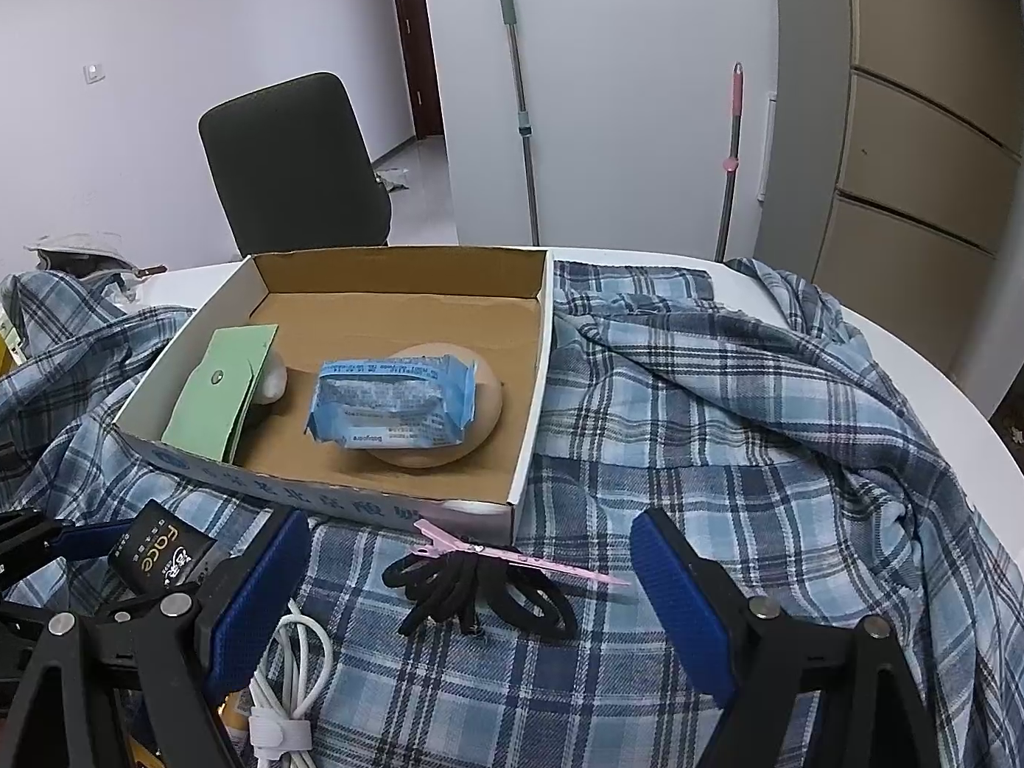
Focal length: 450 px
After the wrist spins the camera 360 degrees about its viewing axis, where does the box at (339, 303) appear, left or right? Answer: Left.
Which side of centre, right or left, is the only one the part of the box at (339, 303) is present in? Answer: Left.
